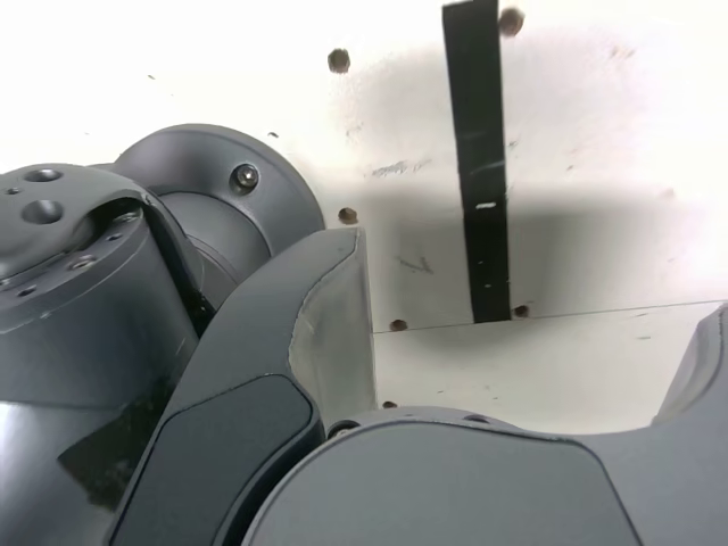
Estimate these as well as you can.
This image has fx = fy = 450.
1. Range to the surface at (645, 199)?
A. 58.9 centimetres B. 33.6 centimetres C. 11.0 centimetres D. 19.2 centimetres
D.
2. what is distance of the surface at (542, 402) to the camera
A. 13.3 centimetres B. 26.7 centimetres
B.
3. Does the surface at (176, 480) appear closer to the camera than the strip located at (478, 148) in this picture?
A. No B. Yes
B.
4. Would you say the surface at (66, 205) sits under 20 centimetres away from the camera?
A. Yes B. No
A.
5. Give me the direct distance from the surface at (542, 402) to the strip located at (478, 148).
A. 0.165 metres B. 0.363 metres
A.
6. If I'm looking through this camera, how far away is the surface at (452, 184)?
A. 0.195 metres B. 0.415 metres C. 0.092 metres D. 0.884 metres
A.
